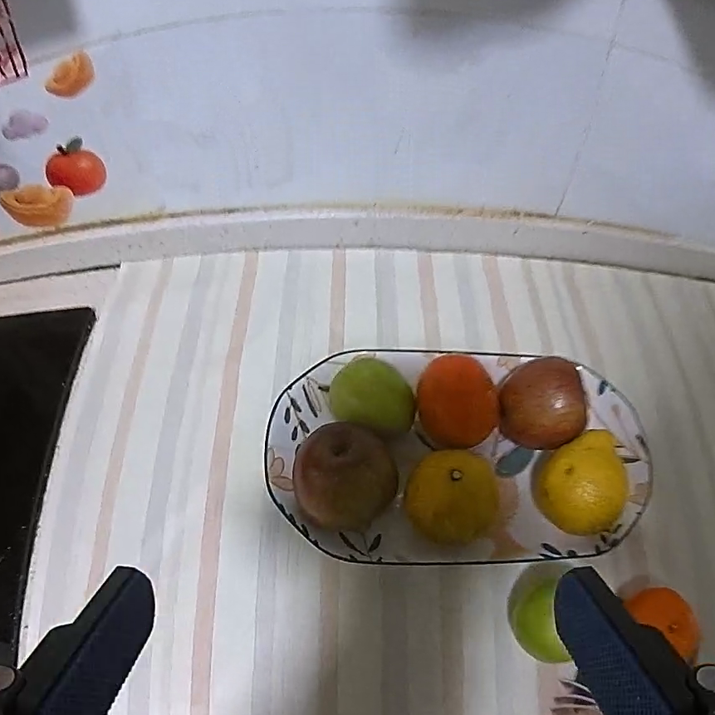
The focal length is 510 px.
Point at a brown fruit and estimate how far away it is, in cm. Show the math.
Location: (544, 408)
Opposite edges: (541, 357), (544, 449)
Span in pixels = √((544 − 541)² + (449 − 357)²) = 92 px
Actual span ≈ 6.2 cm
Depth = focal length × actual span ÷ span in pixels = 510 × 6.2 ÷ 92 = 34.4 cm
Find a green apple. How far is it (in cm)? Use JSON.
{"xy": [530, 607], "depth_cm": 27.9}
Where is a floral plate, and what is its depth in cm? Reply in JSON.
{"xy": [525, 536], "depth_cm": 32.4}
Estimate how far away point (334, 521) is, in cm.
29.7
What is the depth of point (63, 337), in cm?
41.5
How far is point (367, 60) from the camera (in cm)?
30.2
